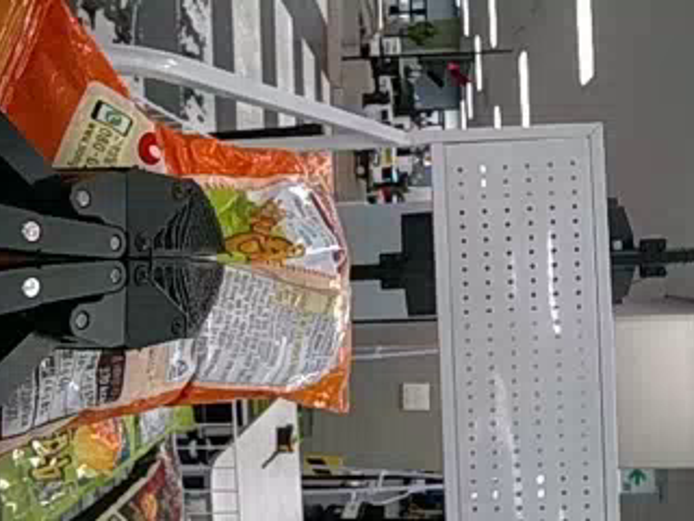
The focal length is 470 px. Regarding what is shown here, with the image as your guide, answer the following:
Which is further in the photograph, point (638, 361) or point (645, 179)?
point (645, 179)

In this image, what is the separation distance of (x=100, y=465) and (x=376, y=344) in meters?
1.847

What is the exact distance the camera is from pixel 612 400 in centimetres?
50.0

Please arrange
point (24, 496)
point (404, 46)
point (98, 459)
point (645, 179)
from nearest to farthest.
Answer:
point (24, 496)
point (98, 459)
point (645, 179)
point (404, 46)

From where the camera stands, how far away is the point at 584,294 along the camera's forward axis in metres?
0.503

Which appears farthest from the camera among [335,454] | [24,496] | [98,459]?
[335,454]

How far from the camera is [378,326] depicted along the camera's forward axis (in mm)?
2186

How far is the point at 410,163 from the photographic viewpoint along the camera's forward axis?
633.6 centimetres

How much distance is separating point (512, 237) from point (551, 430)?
22.3cm

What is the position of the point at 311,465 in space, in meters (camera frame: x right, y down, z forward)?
(-0.162, 0.958, 2.210)

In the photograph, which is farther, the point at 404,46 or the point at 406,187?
the point at 404,46

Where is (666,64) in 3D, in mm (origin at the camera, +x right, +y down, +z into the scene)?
(1834, -1127, 2532)

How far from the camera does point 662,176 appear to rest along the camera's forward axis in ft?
8.485

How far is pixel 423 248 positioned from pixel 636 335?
47.76 inches

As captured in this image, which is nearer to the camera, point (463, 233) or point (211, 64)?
point (463, 233)

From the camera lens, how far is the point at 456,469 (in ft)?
1.754

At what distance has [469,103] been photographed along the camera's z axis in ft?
21.922

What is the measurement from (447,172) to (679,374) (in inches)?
79.57

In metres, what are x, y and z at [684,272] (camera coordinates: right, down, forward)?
(1.837, 0.065, 2.409)

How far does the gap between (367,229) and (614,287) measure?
1111 mm

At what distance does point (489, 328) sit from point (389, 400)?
172.7 cm

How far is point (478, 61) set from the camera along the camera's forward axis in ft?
21.211

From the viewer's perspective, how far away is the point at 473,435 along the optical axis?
0.529m
